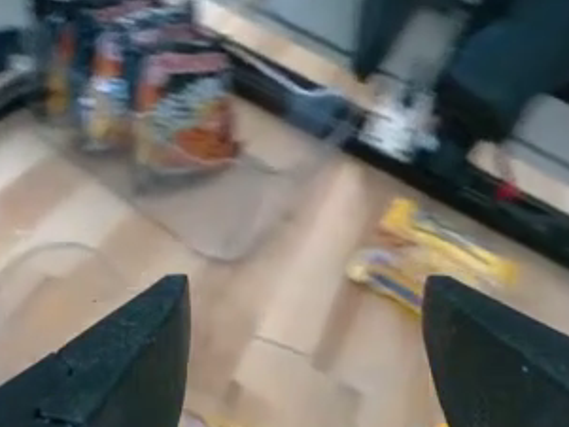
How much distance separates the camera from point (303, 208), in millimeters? roughly 562 millimeters
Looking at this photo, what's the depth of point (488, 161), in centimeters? roughly 70.6 centimeters
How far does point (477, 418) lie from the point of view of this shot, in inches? roughly 3.5 inches
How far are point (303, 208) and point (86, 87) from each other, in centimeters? roughly 21.7 centimeters
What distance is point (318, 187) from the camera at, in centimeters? roughly 59.5 centimeters
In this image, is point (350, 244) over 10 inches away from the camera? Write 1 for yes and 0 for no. 1
